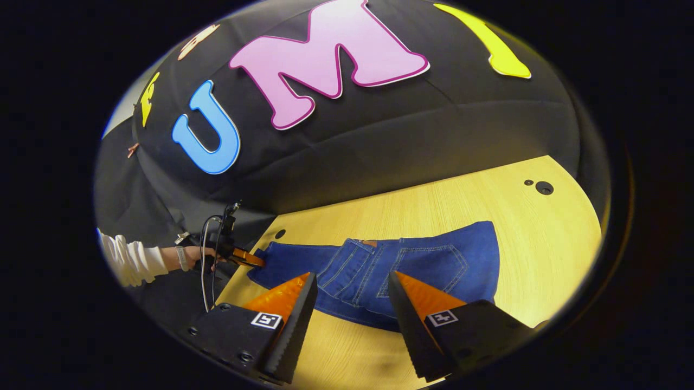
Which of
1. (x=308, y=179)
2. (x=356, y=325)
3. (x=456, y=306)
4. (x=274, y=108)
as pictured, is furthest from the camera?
(x=308, y=179)

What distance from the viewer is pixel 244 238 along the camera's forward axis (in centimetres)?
68.3

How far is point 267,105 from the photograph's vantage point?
30.9 centimetres

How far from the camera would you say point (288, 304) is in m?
0.089

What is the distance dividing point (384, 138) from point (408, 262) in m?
0.281

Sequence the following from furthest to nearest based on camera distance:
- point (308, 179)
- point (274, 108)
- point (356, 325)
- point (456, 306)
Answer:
point (308, 179)
point (274, 108)
point (356, 325)
point (456, 306)

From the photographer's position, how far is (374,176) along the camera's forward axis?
17.15 inches

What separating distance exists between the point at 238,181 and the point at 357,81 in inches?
19.32

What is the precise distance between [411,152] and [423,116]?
100 millimetres

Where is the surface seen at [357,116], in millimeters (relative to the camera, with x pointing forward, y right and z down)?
(312, 18, -189)

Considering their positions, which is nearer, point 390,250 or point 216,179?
point 390,250

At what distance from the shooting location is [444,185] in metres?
0.412

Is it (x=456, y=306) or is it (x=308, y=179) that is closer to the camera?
(x=456, y=306)

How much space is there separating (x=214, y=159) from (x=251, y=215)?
303 mm

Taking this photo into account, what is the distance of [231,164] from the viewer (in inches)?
17.43

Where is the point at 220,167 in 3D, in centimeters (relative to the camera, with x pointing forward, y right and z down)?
(44.9, -41.4, -11.7)

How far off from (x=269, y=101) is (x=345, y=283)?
460 millimetres

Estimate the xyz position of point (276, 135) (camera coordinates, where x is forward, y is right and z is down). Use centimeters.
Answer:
(36.9, -17.3, -17.4)

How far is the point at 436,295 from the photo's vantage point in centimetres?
9.2

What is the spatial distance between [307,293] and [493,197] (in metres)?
0.435

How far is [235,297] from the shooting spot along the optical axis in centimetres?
42.5

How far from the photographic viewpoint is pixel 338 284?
299mm
